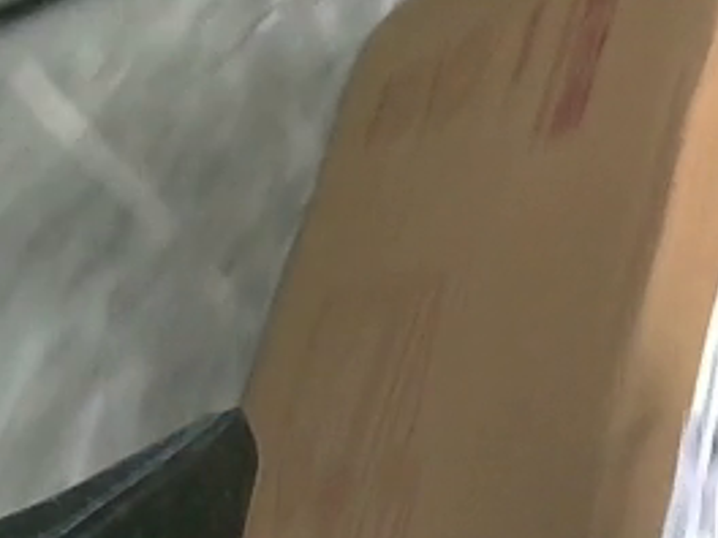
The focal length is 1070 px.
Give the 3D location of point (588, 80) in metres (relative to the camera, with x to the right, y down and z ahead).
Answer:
(0.046, -0.038, 0.209)

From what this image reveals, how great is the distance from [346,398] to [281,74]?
13.0 centimetres

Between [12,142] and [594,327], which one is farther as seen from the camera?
[12,142]

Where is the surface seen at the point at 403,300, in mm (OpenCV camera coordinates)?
(11, 7, 248)

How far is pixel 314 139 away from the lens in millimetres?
348

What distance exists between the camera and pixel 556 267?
0.635 ft

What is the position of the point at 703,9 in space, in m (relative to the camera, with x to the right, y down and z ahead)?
(0.060, -0.046, 0.182)

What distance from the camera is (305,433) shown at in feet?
0.882

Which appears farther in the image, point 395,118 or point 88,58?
point 88,58

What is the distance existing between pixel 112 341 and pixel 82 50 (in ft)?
0.271

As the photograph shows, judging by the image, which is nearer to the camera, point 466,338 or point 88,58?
point 466,338

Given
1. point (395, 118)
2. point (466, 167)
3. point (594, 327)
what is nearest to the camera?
point (594, 327)

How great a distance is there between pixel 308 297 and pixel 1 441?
90 millimetres

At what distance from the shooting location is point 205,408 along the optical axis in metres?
0.326

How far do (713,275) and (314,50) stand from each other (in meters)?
0.205

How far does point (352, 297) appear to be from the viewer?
0.276 m

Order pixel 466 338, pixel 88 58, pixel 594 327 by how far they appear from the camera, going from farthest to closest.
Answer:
pixel 88 58 > pixel 466 338 > pixel 594 327

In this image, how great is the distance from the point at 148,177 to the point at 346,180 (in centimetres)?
5.8

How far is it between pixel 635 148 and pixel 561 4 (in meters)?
0.061

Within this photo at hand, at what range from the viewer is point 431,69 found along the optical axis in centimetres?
29.0

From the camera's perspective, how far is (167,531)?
0.123 metres

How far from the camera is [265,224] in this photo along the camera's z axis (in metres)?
0.339

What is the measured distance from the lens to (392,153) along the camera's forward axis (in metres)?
0.291
